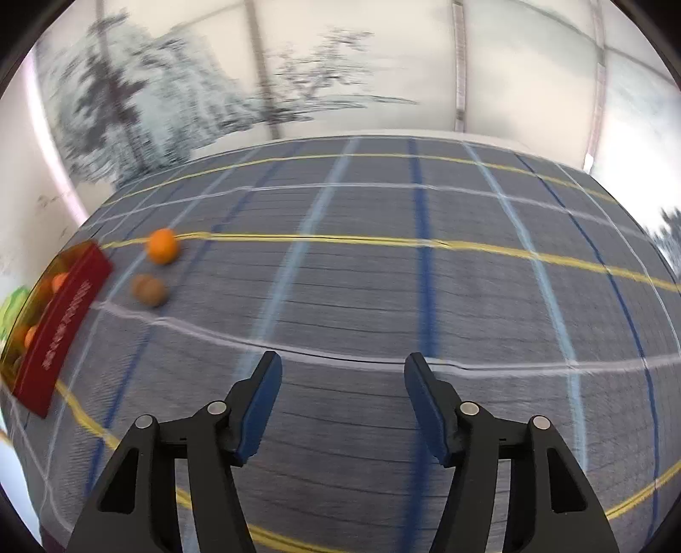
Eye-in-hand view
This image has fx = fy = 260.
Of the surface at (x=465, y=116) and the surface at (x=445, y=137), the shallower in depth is the surface at (x=445, y=137).
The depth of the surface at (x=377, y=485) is 9.8 cm.
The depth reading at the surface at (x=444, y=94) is 47.9 cm.
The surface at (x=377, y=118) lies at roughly 56.0 cm from the camera.
